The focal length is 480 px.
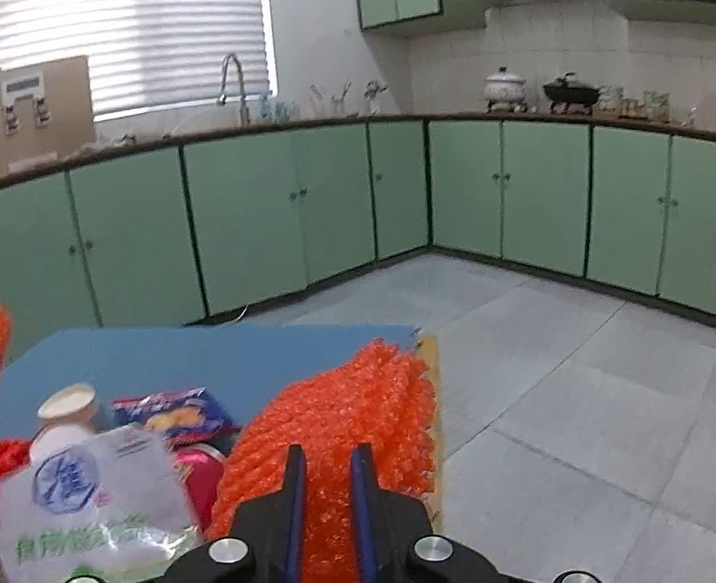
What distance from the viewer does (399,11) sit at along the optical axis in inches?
95.39

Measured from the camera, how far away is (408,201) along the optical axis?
2479mm

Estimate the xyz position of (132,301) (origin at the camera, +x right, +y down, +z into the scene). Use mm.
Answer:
(-818, 25, 1604)

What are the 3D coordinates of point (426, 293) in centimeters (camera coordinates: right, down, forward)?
(29.9, 0.8, 207.8)

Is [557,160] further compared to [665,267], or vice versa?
[557,160]

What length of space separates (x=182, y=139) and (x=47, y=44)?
89.0cm

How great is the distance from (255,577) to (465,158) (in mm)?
2444

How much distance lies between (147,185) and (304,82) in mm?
1307

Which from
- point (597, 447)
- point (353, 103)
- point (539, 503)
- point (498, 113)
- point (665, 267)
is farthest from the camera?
point (353, 103)

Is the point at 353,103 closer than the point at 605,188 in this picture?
No

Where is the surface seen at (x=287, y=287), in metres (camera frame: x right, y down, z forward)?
(-0.305, -0.018, 2.054)

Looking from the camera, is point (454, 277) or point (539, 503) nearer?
point (539, 503)

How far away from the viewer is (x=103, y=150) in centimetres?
143.4

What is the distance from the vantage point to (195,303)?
1.781 m

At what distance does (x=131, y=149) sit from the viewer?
4.885 feet

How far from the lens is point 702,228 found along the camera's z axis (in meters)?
1.523

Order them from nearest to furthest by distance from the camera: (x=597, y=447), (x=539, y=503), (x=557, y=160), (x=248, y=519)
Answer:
(x=248, y=519) < (x=539, y=503) < (x=597, y=447) < (x=557, y=160)

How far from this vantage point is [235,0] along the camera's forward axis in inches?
83.12

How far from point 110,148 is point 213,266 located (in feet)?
2.021

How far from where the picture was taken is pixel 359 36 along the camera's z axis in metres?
2.687

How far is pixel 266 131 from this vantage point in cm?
182.7

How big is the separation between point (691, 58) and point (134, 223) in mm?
2590

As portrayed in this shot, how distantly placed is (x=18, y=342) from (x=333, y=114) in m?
2.040
